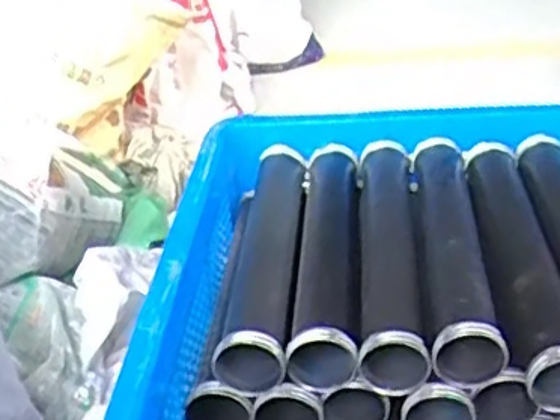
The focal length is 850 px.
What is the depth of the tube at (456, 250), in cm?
80.1
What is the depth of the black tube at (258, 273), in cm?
82.8
